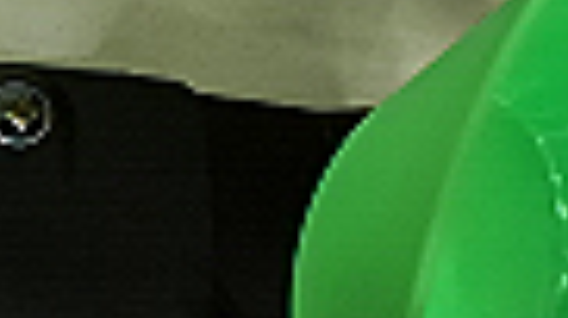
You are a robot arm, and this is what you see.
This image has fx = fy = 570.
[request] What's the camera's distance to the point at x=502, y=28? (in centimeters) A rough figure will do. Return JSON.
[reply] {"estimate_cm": 12}
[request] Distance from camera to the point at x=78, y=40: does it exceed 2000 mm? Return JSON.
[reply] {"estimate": false}
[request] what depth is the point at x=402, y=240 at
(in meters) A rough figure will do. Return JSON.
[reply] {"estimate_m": 0.11}
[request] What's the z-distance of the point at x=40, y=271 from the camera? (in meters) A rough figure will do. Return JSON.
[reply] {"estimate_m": 0.42}
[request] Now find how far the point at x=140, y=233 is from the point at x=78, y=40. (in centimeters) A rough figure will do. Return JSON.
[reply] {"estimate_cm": 44}
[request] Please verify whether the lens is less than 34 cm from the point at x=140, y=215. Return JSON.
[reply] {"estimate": false}
